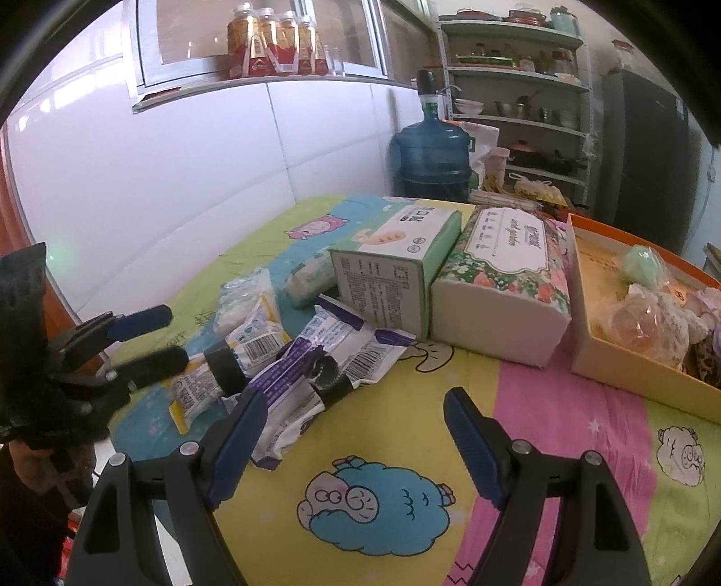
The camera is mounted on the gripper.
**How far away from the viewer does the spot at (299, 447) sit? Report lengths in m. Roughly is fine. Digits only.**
0.15

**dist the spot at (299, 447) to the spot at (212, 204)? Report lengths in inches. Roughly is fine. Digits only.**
15

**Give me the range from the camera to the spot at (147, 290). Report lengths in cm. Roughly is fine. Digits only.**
30

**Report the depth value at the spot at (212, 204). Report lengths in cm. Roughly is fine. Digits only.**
36

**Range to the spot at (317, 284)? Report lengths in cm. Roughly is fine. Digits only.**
21

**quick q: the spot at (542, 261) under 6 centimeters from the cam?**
No.

